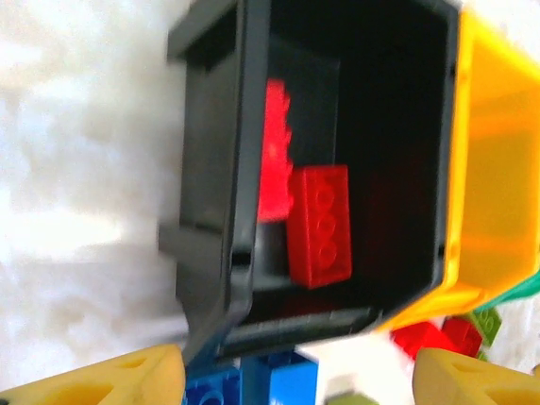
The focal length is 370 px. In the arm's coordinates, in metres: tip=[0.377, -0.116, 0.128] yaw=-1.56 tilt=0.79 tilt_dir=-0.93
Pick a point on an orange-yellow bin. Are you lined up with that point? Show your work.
Orange-yellow bin: at (502, 89)
Going straight down, the gripper lands at: (217, 325)
Error right in the picture: about 0.216 m
Error up in the picture: about 0.131 m
Picture right, in the arm's axes = (cos(yaw), sin(yaw)) = (cos(-1.56), sin(-1.56)) = (0.011, -1.000)
Picture up, in the arm's axes = (-sin(yaw), cos(yaw)) = (1.000, 0.011)
Move = error right * picture right + error up * picture up = 0.216 * (0.011, -1.000) + 0.131 * (1.000, 0.011) = (0.133, -0.215) m
New position = tip + move = (0.377, -0.116) + (0.133, -0.215) = (0.510, -0.331) m
Distance to move = sqrt(0.133^2 + (-0.215)^2) = 0.253 m
Lined up (within 0.02 m)? 0.253 >= 0.02, so no
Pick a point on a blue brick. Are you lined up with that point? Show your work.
Blue brick: at (279, 381)
Going straight down, the gripper lands at: (217, 325)
Error right in the picture: about 0.053 m
Error up in the picture: about -0.046 m
Picture right, in the arm's axes = (cos(yaw), sin(yaw)) = (cos(-1.56), sin(-1.56)) = (0.011, -1.000)
Picture up, in the arm's axes = (-sin(yaw), cos(yaw)) = (1.000, 0.011)
Move = error right * picture right + error up * picture up = 0.053 * (0.011, -1.000) + (-0.046) * (1.000, 0.011) = (-0.045, -0.054) m
New position = tip + move = (0.377, -0.116) + (-0.045, -0.054) = (0.332, -0.170) m
Distance to move = sqrt((-0.045)^2 + (-0.054)^2) = 0.070 m
Lined up (within 0.02 m)? 0.070 >= 0.02, so no
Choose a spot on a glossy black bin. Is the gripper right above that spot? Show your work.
Glossy black bin: at (365, 68)
Going straight down, the gripper lands at: (217, 325)
Error right in the picture: about 0.111 m
Error up in the picture: about 0.128 m
Picture right, in the arm's axes = (cos(yaw), sin(yaw)) = (cos(-1.56), sin(-1.56)) = (0.011, -1.000)
Picture up, in the arm's axes = (-sin(yaw), cos(yaw)) = (1.000, 0.011)
Move = error right * picture right + error up * picture up = 0.111 * (0.011, -1.000) + 0.128 * (1.000, 0.011) = (0.129, -0.110) m
New position = tip + move = (0.377, -0.116) + (0.129, -0.110) = (0.506, -0.226) m
Distance to move = sqrt(0.129^2 + (-0.110)^2) = 0.170 m
Lined up (within 0.02 m)? 0.170 >= 0.02, so no
